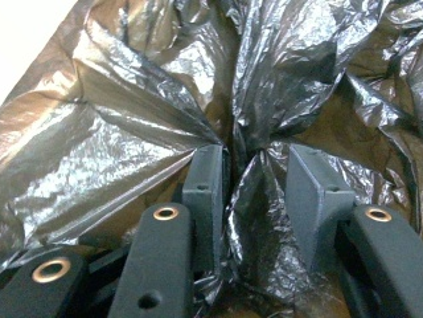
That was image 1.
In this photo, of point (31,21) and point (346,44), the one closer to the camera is point (346,44).
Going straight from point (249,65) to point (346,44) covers 34 mm.
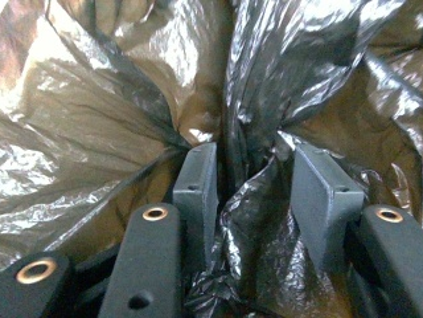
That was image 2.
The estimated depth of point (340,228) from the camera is 72 mm.
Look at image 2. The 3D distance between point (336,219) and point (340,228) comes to 3 mm.
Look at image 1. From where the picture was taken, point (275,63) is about 100 mm away.
